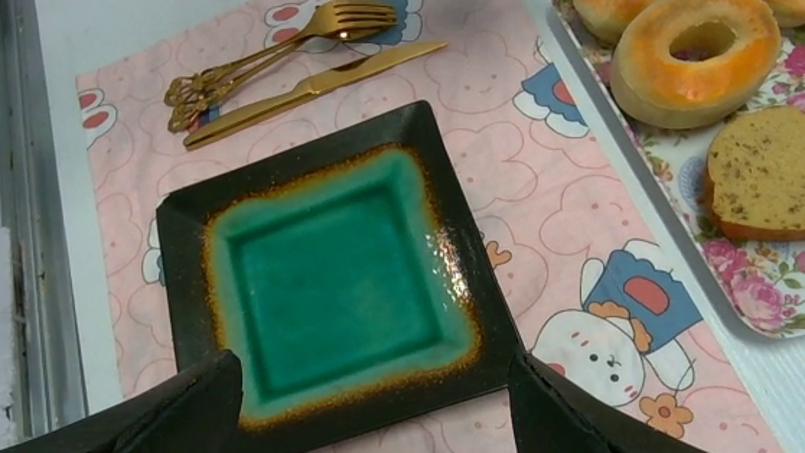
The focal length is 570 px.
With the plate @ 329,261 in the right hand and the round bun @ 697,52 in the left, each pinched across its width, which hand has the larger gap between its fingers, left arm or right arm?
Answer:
right arm
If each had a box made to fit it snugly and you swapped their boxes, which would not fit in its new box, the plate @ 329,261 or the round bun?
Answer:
the plate
